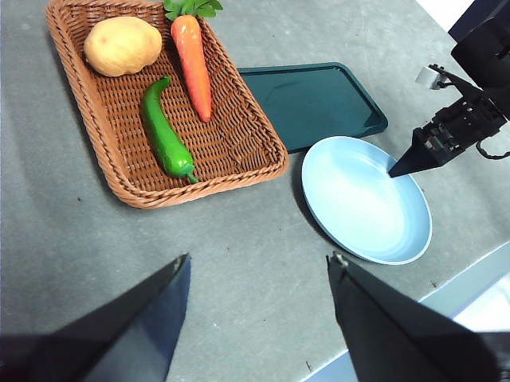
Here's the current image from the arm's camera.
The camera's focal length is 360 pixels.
[request] The plate at (358, 207) never gets reached by a sideways scan starting at the image centre if the scan goes which way, right or left?
[A] left [B] right
[reply] [A] left
[request] Treating the image as a 2D array with row 0 at the bottom, is the potato in a lower-numbered row than the green pepper at (163, 130)?
[A] yes [B] no
[reply] [B] no
[request] Is the right half of the image free of the potato?
[A] yes [B] no
[reply] [A] yes
